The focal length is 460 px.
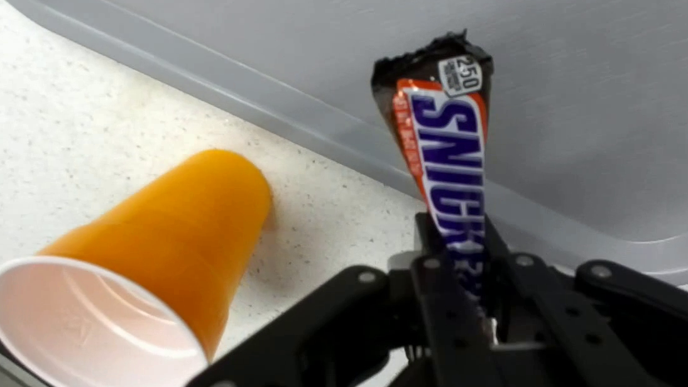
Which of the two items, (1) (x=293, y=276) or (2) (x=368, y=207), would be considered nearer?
(2) (x=368, y=207)

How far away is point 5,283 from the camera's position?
18.0cm

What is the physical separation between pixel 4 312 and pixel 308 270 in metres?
0.161

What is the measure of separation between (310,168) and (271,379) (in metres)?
0.185

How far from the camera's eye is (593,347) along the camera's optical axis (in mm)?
82

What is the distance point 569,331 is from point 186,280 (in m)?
0.141

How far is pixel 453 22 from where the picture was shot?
20.2cm

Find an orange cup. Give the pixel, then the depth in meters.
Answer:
(171,243), 0.189 meters

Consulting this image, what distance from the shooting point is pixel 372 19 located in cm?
20.9

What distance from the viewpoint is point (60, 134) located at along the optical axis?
0.946 ft

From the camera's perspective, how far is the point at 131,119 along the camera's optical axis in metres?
0.272

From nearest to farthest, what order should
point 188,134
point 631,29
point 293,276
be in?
point 631,29, point 188,134, point 293,276

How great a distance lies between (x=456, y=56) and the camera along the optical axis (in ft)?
0.420

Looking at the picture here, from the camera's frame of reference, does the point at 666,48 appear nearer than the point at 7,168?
Yes

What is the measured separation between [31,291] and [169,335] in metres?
0.066

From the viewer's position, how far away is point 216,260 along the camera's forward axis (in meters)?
0.205

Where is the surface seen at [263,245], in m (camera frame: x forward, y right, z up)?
(0.303, -0.052, -0.034)

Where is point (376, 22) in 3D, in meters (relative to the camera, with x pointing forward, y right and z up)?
(0.210, 0.015, 0.078)
